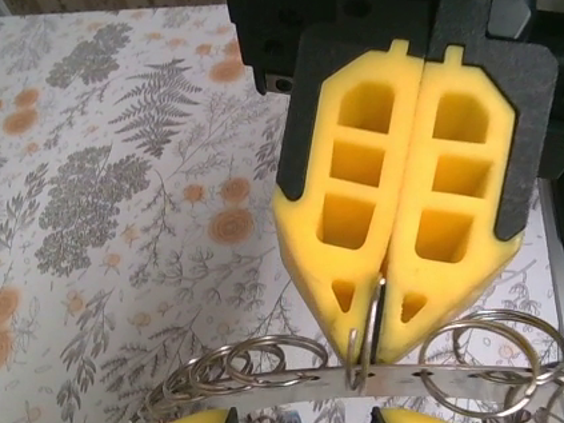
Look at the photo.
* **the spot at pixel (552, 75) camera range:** 10.3 centimetres
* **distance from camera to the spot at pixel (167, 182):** 49.6 centimetres
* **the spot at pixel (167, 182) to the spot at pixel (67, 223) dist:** 9.9 centimetres
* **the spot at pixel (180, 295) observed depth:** 41.4 centimetres
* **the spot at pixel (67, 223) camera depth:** 48.3 centimetres
